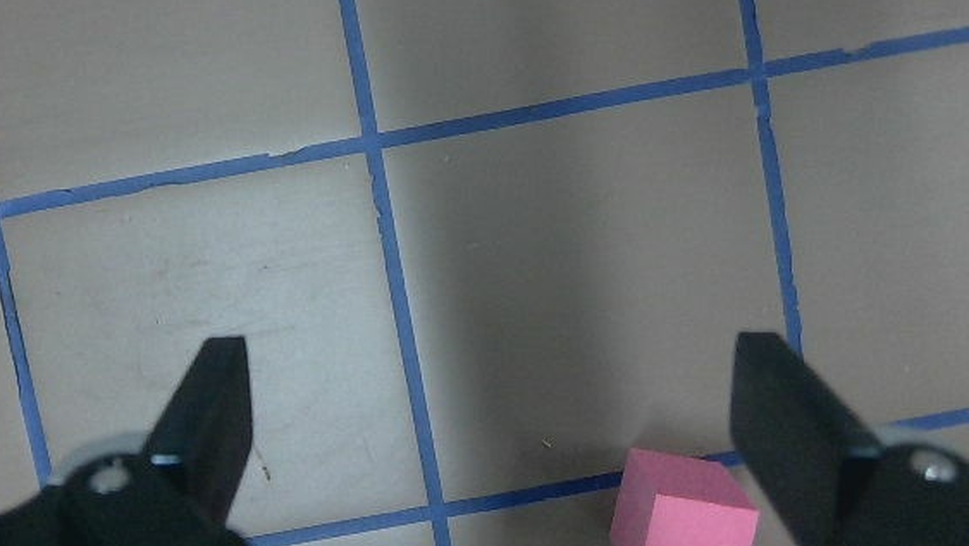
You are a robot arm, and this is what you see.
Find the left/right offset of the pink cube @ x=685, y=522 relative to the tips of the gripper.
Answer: Probably 12.4 cm right.
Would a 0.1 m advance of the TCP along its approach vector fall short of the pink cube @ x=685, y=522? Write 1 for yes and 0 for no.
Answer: 1
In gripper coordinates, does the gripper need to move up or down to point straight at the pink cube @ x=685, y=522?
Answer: Go down.
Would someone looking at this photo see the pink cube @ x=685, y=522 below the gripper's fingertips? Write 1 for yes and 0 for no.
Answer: 1.
